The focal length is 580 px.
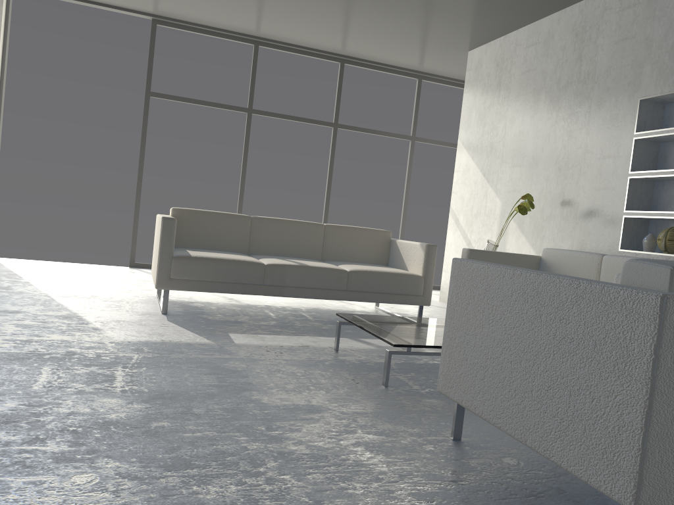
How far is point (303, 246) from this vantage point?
4410 mm

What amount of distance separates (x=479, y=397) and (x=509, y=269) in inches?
15.0

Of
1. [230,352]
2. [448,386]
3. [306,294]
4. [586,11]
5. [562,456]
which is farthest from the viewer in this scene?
[586,11]

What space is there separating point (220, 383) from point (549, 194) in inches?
125

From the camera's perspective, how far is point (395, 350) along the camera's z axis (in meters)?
2.47

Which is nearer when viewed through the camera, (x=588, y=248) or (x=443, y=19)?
(x=588, y=248)

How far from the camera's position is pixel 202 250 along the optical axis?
3.94 metres

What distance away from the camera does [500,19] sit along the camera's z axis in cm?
485

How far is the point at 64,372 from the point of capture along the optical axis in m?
2.17

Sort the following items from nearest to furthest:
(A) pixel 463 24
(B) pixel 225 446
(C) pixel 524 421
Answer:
(C) pixel 524 421 < (B) pixel 225 446 < (A) pixel 463 24

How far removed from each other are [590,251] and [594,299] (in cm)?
298

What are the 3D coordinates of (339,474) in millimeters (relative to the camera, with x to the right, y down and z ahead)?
(8, 590, 1550)

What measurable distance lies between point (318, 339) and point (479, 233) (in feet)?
8.37

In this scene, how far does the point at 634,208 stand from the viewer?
380 cm

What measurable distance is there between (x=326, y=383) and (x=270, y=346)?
2.09 ft

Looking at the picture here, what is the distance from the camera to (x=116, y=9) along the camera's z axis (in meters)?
5.58

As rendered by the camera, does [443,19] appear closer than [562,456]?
No

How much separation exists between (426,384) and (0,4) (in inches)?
200

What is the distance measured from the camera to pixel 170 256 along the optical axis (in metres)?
3.53

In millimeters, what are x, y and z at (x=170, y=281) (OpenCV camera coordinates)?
(-1011, 178, 3538)

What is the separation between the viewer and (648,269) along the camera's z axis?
127 centimetres

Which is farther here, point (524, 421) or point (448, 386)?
point (448, 386)

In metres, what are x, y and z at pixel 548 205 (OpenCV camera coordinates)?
(1.62, -0.36, 4.47)
